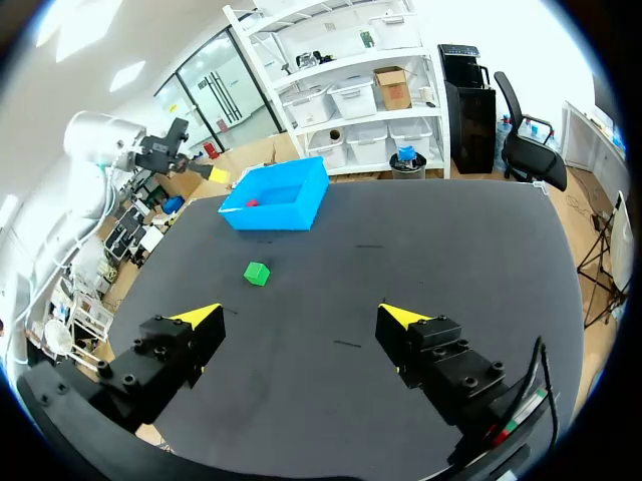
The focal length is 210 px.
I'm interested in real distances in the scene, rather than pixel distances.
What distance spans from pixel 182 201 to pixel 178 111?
2.203 metres

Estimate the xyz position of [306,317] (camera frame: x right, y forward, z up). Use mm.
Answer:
(-4, 294, -122)

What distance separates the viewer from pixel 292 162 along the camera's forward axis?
492 millimetres

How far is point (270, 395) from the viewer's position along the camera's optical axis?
225 millimetres

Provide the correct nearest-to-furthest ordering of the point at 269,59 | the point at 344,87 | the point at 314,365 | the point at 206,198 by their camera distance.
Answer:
the point at 314,365, the point at 206,198, the point at 344,87, the point at 269,59

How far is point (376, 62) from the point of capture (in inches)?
45.87

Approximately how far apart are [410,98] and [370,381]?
142.2 cm

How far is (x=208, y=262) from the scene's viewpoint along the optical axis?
0.474m

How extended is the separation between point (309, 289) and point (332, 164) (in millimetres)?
1485

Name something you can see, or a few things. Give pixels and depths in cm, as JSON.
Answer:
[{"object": "green cube", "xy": [258, 274], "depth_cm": 35.2}, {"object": "blue box", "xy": [273, 198], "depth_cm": 54.4}]

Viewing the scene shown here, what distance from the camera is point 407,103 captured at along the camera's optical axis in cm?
104.4

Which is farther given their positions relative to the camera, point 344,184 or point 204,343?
point 344,184

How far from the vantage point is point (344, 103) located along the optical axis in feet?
3.750

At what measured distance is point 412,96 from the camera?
117.2cm

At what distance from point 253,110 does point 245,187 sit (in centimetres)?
349.7

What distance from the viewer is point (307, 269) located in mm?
356

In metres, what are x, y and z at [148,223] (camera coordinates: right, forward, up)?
(-2.794, 2.928, 0.177)

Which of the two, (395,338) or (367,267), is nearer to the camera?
(395,338)
